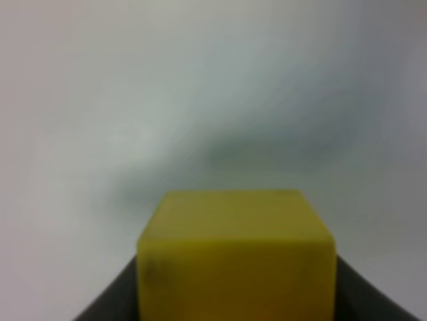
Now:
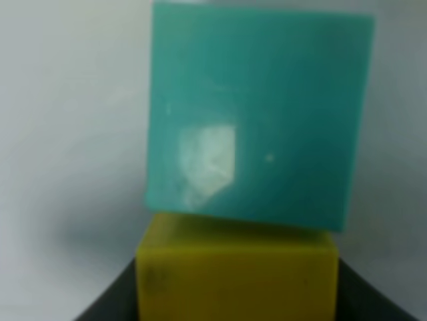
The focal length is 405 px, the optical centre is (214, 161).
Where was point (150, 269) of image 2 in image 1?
moved
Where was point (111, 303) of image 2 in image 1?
on the gripper
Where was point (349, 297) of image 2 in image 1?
on the gripper
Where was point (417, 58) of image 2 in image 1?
out of view
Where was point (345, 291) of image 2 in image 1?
on the gripper
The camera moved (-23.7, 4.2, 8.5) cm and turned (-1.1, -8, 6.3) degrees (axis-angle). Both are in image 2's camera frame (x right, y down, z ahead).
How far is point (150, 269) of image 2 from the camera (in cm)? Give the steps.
Same point in image 1: it moved, so can't triangulate
Depth ≈ 9.8 cm
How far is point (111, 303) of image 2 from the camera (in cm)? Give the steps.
Same point in image 1: it moves with the camera, so can't triangulate
Depth ≈ 10.5 cm
